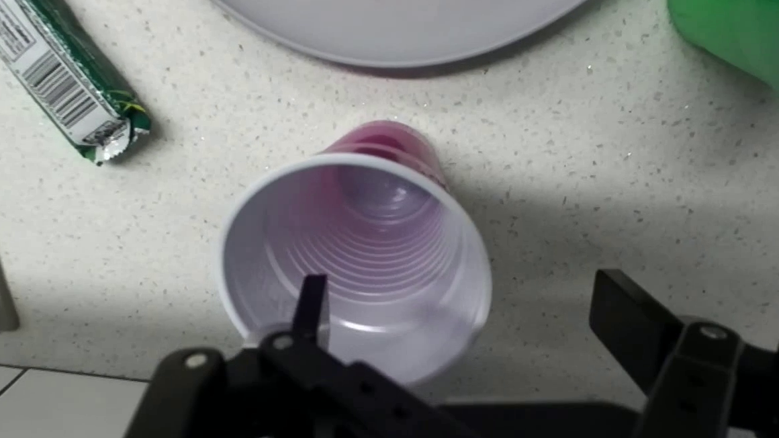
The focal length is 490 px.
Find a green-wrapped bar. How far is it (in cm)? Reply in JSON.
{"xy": [37, 37], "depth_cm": 23.2}
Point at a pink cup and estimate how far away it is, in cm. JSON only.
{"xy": [353, 215], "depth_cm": 26.0}
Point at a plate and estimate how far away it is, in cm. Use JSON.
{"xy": [359, 32], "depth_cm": 22.7}
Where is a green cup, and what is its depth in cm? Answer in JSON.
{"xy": [741, 29], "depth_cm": 15.3}
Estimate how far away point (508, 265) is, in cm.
28.3
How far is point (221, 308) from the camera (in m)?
0.324
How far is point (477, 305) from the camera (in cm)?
16.6
